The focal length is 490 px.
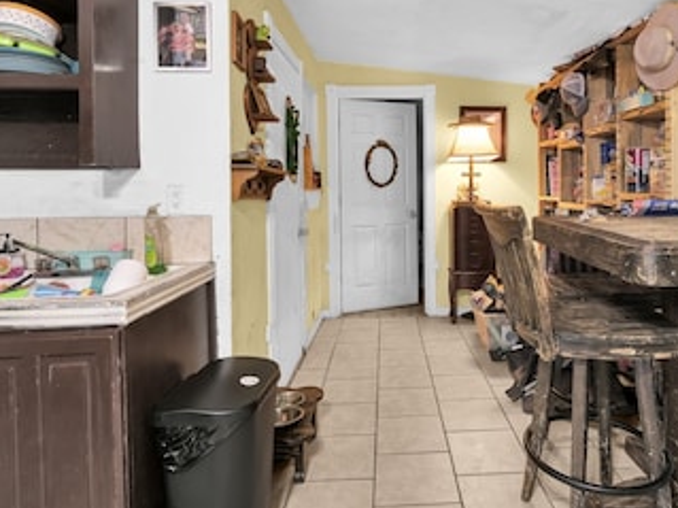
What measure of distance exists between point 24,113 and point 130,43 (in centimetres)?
47

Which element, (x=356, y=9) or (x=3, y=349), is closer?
(x=3, y=349)

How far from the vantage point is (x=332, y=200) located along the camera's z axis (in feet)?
14.5

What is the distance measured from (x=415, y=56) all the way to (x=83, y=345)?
317cm

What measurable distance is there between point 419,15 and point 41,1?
1.92m

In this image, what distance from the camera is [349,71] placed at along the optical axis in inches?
163

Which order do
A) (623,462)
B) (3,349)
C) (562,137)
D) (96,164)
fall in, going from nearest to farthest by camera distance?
(3,349)
(96,164)
(623,462)
(562,137)

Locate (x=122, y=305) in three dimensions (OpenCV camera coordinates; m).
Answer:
(-0.53, 0.11, 1.35)

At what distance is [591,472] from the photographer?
1.98m

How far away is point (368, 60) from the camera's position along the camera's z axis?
392 cm

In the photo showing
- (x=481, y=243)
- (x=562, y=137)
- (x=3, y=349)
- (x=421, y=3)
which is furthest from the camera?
(x=481, y=243)

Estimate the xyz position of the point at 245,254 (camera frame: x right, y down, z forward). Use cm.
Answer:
(-37, -2, 215)

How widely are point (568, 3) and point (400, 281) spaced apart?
3.03 metres

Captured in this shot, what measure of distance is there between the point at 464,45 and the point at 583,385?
2.59 meters

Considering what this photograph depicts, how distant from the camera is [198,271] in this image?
182 centimetres

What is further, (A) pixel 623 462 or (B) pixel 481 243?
(B) pixel 481 243

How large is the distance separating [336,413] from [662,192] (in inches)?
79.9

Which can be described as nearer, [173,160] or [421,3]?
[173,160]

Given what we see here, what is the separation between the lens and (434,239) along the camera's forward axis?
439 cm

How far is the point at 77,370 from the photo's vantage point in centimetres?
138

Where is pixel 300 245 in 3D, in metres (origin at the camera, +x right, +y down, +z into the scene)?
(-0.22, -0.09, 3.44)

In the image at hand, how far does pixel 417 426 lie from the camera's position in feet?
8.17

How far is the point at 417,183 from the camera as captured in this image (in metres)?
4.78
